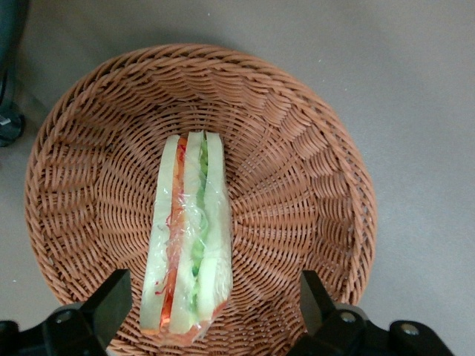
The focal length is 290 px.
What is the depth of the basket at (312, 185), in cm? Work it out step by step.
Actual size ≈ 28.7 cm
Edge pixels: (25, 199), (375, 199)
Size in the image = 375 − 25 = 350 px
Depth = focal length × actual size ÷ size in the image = 290 × 28.7 ÷ 350 = 23.8 cm
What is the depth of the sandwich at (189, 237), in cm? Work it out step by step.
Actual size ≈ 5.6 cm
Edge pixels: (151, 232), (231, 243)
Size in the image = √((231 − 151)² + (243 − 232)²) = 81 px
Depth = focal length × actual size ÷ size in the image = 290 × 5.6 ÷ 81 = 20.0 cm
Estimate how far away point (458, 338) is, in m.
0.289
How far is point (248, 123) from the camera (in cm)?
25.0
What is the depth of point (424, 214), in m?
0.265
